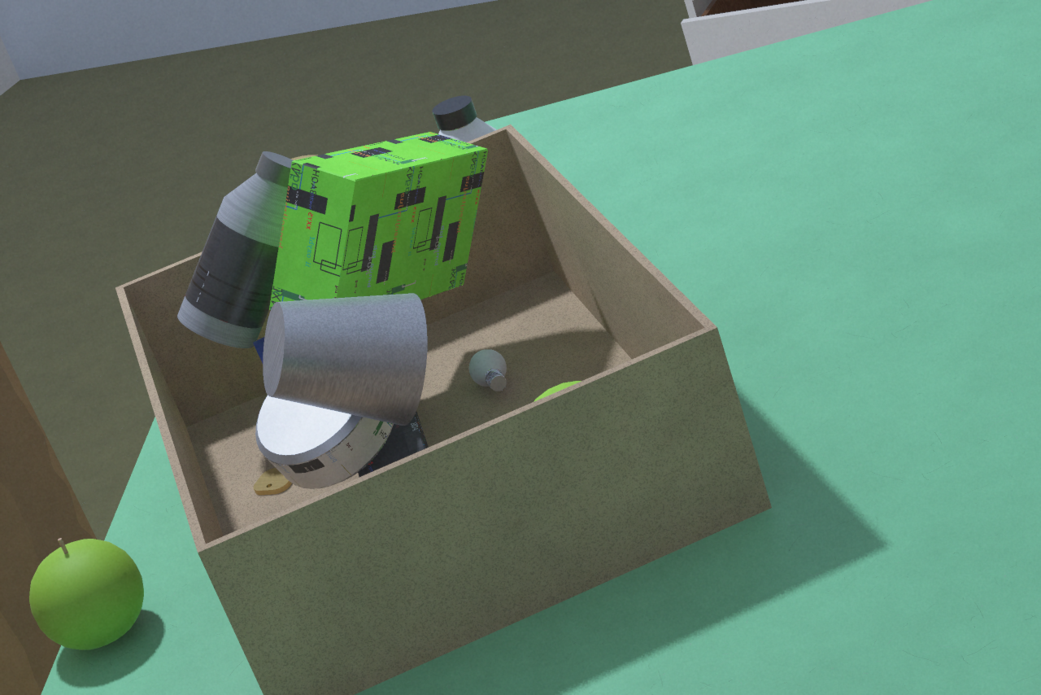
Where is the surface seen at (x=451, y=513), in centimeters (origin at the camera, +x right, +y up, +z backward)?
(-3.7, -8.9, -109.6)

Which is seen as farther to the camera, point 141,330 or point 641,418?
point 141,330

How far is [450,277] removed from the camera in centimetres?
138.3

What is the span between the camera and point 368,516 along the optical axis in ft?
3.550

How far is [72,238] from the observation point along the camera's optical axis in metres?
4.148

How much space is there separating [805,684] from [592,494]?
0.170 metres

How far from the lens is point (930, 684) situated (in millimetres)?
982

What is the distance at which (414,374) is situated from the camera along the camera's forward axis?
117.0 cm

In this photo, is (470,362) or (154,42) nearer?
(470,362)

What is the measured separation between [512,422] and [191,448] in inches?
15.01

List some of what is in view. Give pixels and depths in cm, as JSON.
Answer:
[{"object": "box", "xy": [380, 220], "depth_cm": 127.0}, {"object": "bottle", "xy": [240, 259], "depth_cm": 133.0}]

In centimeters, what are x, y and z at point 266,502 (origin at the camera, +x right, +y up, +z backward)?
(-16.6, -10.1, -133.2)

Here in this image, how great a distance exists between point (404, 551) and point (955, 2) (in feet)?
2.806

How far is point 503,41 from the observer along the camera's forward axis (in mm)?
4380

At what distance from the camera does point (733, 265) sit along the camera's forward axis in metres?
1.427

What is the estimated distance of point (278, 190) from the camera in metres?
1.332

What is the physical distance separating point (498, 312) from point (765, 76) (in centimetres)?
38.1

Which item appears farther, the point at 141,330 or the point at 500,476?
the point at 141,330
